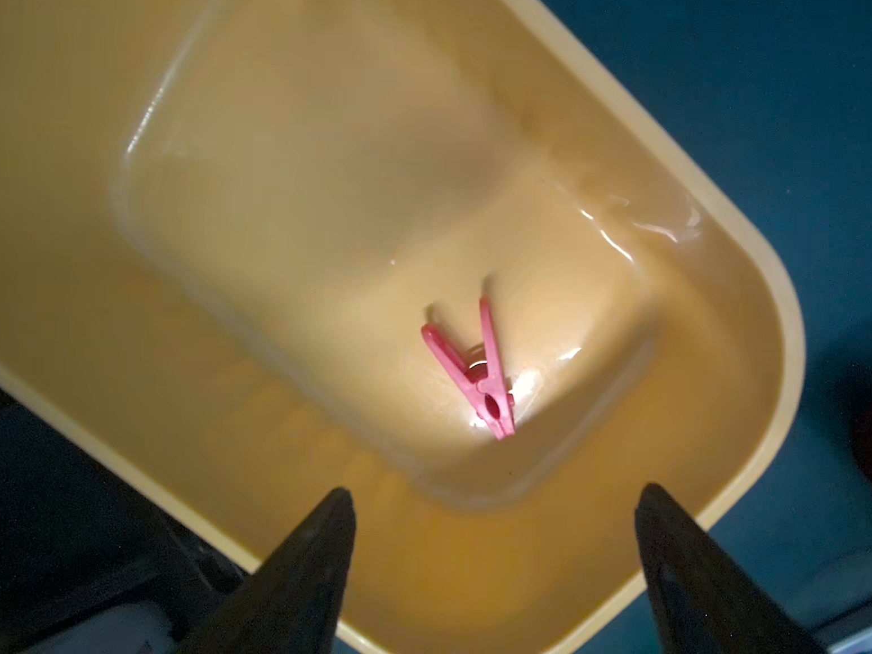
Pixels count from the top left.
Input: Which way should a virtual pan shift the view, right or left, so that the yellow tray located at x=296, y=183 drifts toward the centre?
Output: left
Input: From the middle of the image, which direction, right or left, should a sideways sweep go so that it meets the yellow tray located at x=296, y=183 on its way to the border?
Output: left
